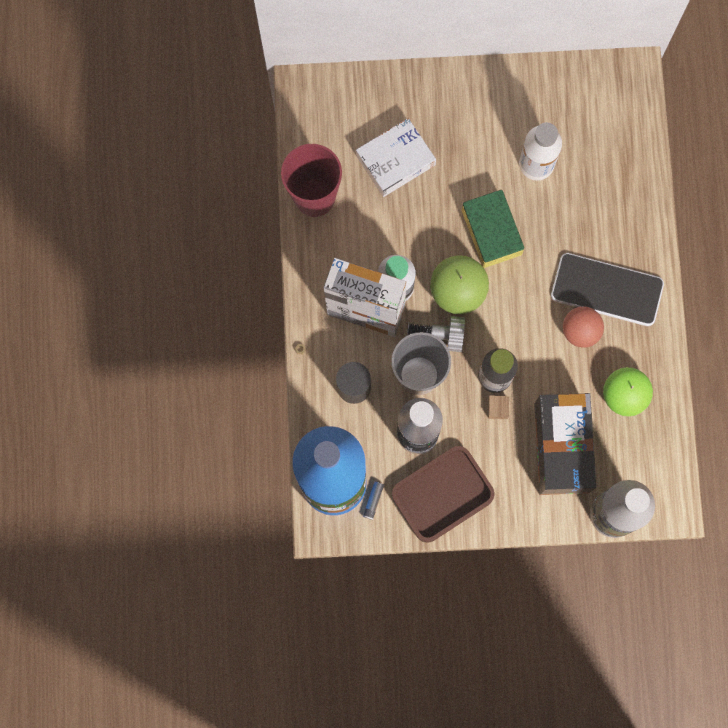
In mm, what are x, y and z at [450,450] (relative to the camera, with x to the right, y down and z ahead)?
(116, 117, 2073)

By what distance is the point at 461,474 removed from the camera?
2084 millimetres

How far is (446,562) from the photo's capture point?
2.669m

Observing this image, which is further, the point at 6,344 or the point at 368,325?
the point at 6,344

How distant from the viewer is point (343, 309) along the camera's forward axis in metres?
2.059

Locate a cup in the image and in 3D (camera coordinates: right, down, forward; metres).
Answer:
(421,362), at (0.078, -0.002, 2.111)

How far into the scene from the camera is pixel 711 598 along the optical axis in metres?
2.655

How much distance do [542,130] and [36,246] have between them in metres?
1.112

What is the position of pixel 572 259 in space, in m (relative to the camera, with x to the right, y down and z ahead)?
(0.288, -0.144, 2.132)

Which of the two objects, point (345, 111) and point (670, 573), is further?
point (670, 573)

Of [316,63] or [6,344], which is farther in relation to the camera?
[6,344]

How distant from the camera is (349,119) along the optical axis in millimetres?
2180

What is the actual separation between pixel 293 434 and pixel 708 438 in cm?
92.8

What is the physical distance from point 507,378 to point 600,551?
75.1cm

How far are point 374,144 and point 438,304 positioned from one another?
24.6cm

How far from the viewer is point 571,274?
6.981 ft

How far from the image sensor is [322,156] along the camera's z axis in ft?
6.835

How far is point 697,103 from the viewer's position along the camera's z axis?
2819 millimetres
